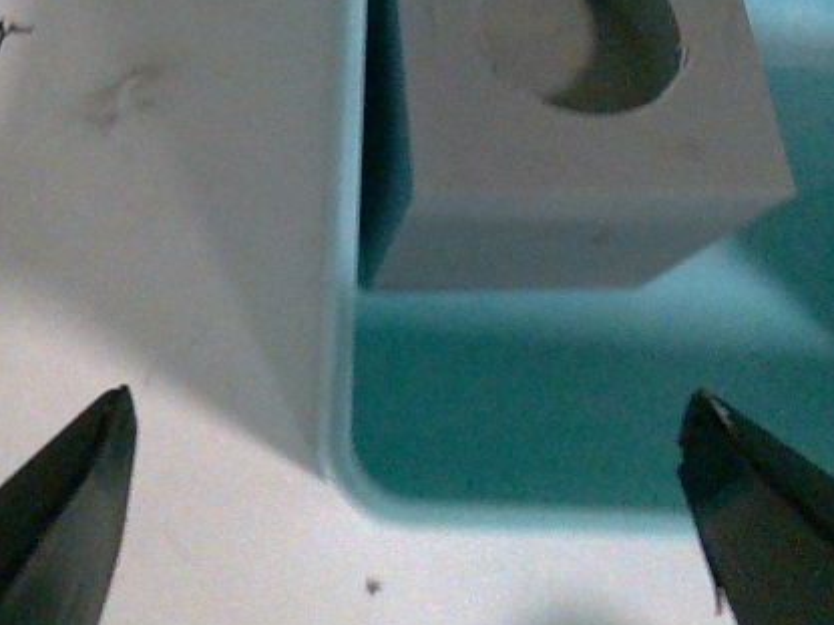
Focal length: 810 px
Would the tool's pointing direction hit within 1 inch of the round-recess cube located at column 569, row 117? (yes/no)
no

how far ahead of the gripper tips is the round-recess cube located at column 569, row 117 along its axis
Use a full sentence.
For the fingertips to be even with the round-recess cube located at column 569, row 117, the arm must advance 9.9 centimeters.

